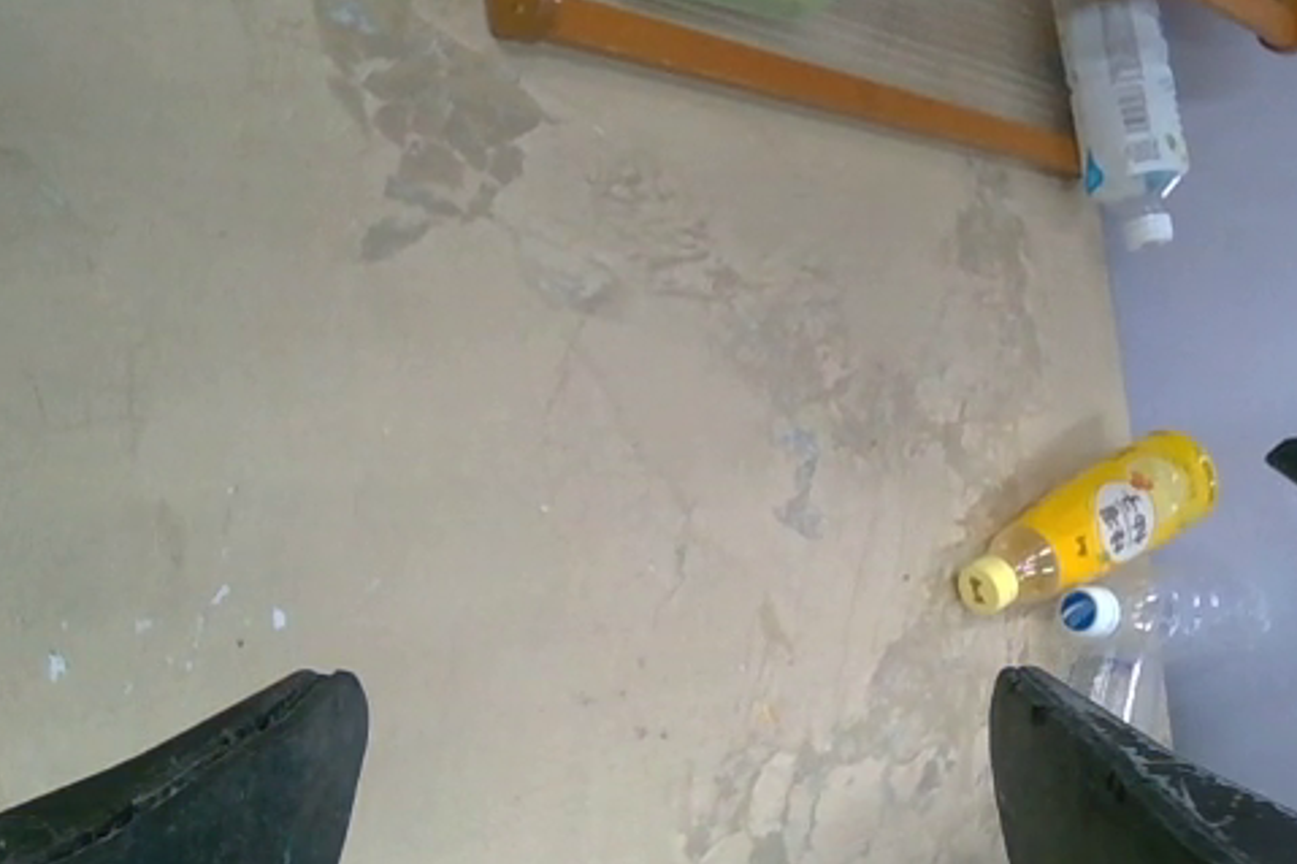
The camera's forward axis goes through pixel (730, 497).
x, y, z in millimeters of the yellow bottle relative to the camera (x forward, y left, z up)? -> (705, -248, 0)
